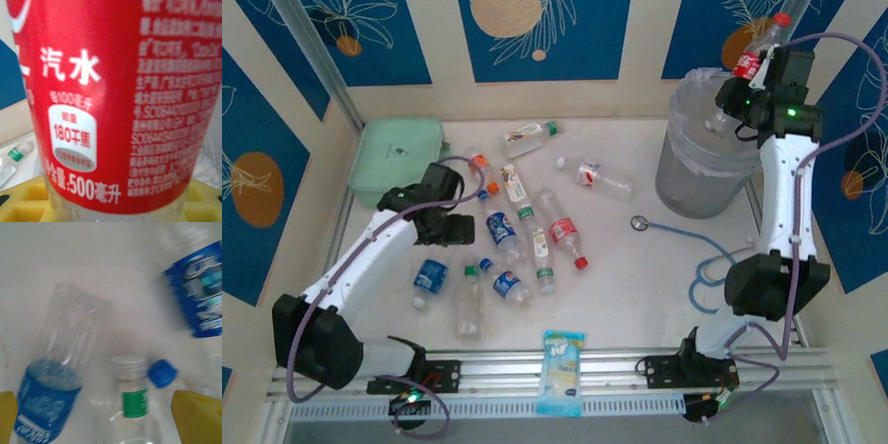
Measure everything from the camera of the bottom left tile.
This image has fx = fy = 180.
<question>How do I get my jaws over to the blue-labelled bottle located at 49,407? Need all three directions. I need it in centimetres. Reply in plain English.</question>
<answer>4.2 cm to the left, 7.0 cm down and 5.8 cm forward to get there.</answer>
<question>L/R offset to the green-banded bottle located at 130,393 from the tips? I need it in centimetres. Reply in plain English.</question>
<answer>3.8 cm to the right.</answer>
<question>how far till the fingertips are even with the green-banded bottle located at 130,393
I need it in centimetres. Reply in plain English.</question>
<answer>7.2 cm.</answer>
